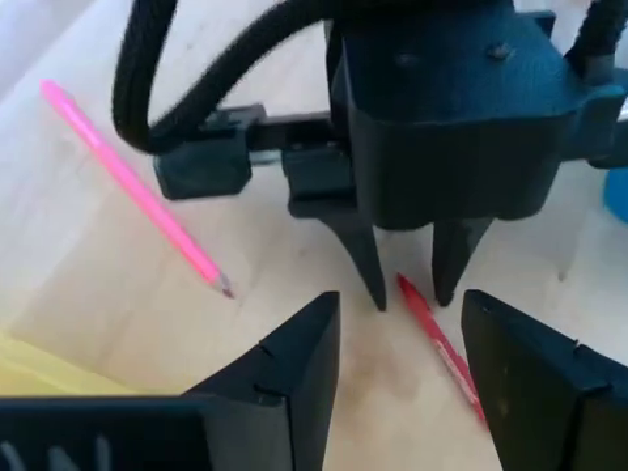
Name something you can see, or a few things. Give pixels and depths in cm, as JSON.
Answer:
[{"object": "pink pen", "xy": [131, 183], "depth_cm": 23.9}, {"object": "crayon", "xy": [432, 332], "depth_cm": 20.2}]

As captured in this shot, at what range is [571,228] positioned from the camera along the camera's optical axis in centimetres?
21.7

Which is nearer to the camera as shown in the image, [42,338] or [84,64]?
[42,338]

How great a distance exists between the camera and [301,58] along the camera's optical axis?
0.865ft

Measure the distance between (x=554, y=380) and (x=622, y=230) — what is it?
0.206 m

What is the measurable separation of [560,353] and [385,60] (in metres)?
0.069

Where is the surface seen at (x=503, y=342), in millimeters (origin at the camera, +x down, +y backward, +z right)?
(19, -72, 33)

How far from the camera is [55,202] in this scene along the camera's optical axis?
240 mm

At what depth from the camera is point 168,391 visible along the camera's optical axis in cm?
20.4

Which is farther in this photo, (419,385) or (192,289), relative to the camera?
(192,289)

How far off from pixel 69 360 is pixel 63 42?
19.3cm

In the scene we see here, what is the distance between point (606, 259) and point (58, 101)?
320 mm

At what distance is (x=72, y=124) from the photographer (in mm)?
255

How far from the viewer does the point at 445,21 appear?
3.75 inches

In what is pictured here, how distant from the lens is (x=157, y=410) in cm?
3.6

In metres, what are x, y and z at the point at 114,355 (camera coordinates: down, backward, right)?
(0.057, -0.211, -0.094)

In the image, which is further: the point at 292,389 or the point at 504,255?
the point at 504,255

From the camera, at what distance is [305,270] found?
0.219 metres
